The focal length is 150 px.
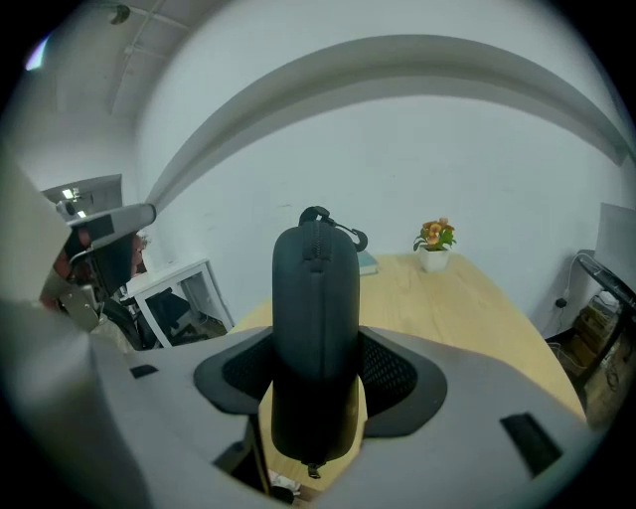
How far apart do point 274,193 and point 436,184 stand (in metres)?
0.648

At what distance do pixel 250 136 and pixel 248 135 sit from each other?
16mm

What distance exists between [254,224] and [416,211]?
0.721 metres

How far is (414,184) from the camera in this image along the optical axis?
448 millimetres

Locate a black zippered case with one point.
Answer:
[316, 327]

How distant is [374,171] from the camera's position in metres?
0.481

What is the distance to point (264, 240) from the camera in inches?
28.94

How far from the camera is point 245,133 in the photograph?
23.36 inches

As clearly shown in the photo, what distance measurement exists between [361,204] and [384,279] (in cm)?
29.1

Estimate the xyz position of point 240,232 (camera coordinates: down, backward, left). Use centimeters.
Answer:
(-10.6, -78.3, 42.8)

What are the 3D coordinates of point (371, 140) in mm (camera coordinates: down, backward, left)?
(-396, -451, -191)

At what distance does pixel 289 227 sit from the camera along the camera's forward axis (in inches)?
25.97

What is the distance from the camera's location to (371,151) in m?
0.463

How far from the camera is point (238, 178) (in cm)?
68.1

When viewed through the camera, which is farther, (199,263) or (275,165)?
(199,263)

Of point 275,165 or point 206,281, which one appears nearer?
point 275,165

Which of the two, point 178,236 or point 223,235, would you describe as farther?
point 178,236

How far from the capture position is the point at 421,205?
0.460 m
